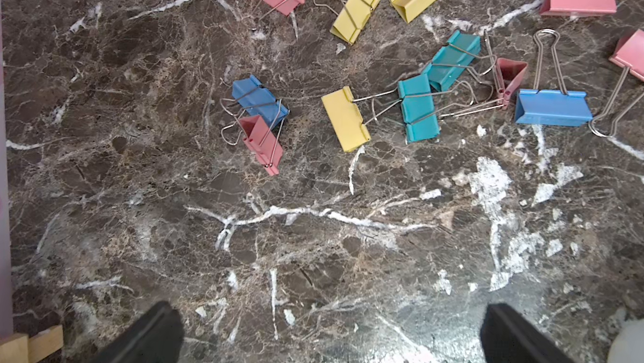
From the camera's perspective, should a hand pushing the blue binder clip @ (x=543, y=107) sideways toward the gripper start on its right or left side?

right

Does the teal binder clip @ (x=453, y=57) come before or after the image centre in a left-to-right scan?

after

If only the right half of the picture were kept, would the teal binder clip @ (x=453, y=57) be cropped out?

no

